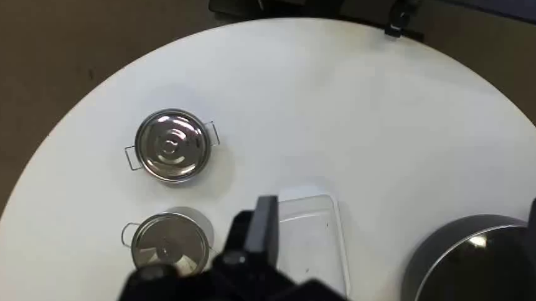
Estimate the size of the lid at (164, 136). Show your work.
Actual size ≈ 10.2 cm
Edge pixels: (146, 118), (199, 171)
Size in the image = √((199 − 146)² + (171 − 118)²) = 75 px
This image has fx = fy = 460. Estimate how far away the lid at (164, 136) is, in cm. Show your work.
Depth = focal length × actual size ÷ size in the image = 460 × 10.2 ÷ 75 = 62.6 cm
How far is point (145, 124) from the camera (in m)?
0.63
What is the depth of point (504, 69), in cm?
149.5
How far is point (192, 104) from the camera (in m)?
0.65
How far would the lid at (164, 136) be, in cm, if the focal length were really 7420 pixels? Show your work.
Depth = focal length × actual size ÷ size in the image = 7420 × 10.2 ÷ 75 = 1009.1 cm
